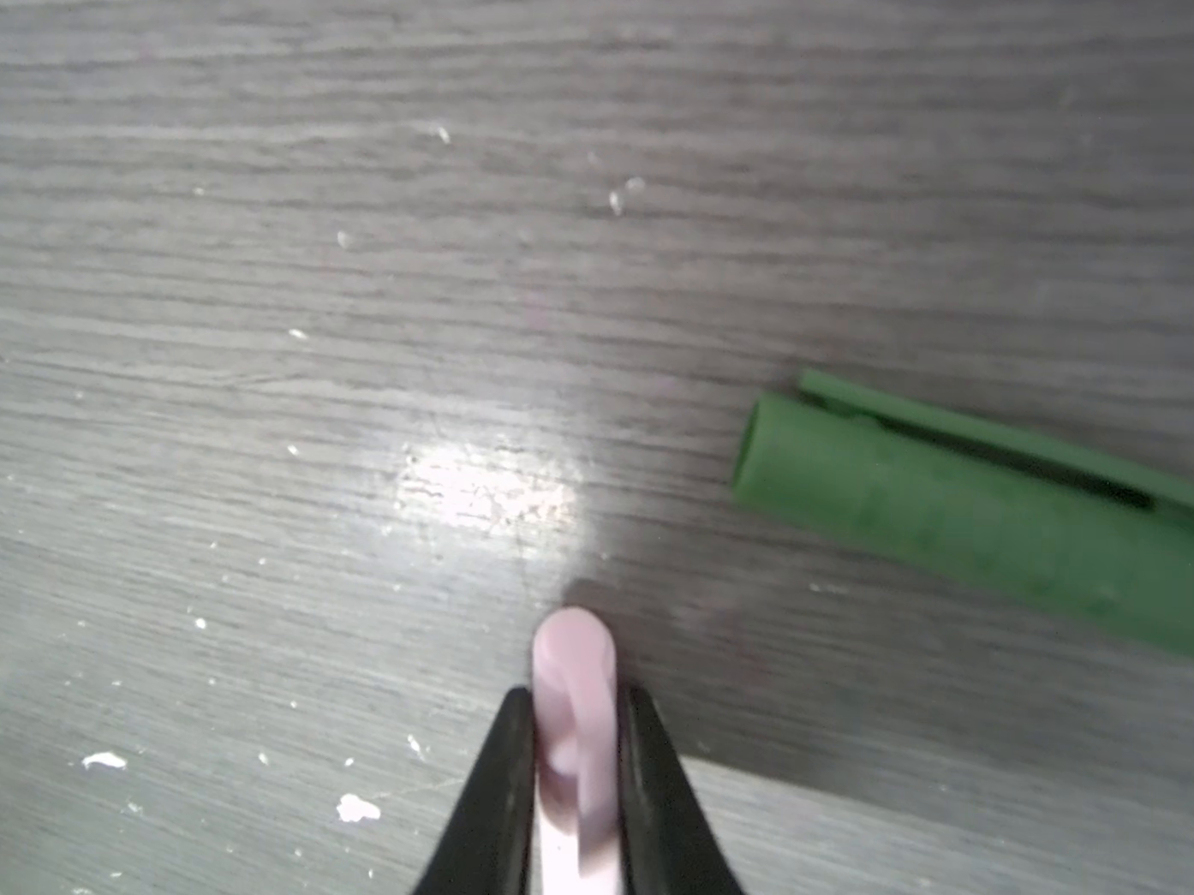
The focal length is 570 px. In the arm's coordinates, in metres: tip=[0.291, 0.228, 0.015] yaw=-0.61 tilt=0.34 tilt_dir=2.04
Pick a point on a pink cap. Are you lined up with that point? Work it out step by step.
Pink cap: at (574, 650)
Where the gripper would land: (573, 716)
Offset right in the image ~ 0.001 m
Offset up in the image ~ 0.015 m
Image right, in the arm's axes = (cos(yaw), sin(yaw)) = (cos(-0.61), sin(-0.61)) = (0.820, -0.573)
Image up, in the arm's axes = (-sin(yaw), cos(yaw)) = (0.573, 0.820)
Move = offset right * image right + offset up * image up = 0.001 * (0.820, -0.573) + 0.015 * (0.573, 0.820) = (0.009, 0.012) m
Target = tip + move = (0.291, 0.228) + (0.009, 0.012) = (0.300, 0.240) m
Distance to move = sqrt(0.009**2 + 0.012**2) = 0.015 m
Lined up (within 0.02 m)? 0.015 < 0.02, so yes
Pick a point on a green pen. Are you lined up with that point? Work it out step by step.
Green pen: at (1047, 522)
Where the gripper would land: (573, 716)
Offset right in the image ~ 0.054 m
Offset up in the image ~ 0.045 m
Image right, in the arm's axes = (cos(yaw), sin(yaw)) = (cos(-0.61), sin(-0.61)) = (0.820, -0.573)
Image up, in the arm's axes = (-sin(yaw), cos(yaw)) = (0.573, 0.820)
Move = offset right * image right + offset up * image up = 0.054 * (0.820, -0.573) + 0.045 * (0.573, 0.820) = (0.070, 0.006) m
Target = tip + move = (0.291, 0.228) + (0.070, 0.006) = (0.361, 0.234) m
Distance to move = sqrt(0.070**2 + 0.006**2) = 0.070 m
Lined up (within 0.02 m)? 0.070 >= 0.02, so no
